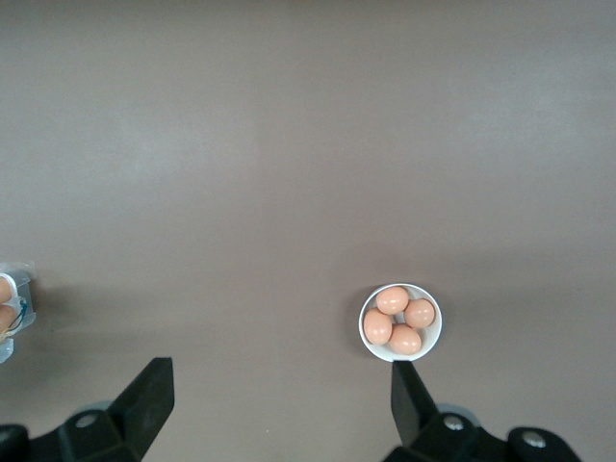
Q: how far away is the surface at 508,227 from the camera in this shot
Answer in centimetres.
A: 55.4 cm.
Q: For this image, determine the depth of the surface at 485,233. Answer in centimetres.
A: 55.6 cm.
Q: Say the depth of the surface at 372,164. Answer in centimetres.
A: 54.9 cm.
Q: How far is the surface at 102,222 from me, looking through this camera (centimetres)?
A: 57.4 cm.
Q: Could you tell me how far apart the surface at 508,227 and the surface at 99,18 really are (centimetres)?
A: 67.5 cm.
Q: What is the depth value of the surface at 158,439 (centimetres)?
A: 61.5 cm.
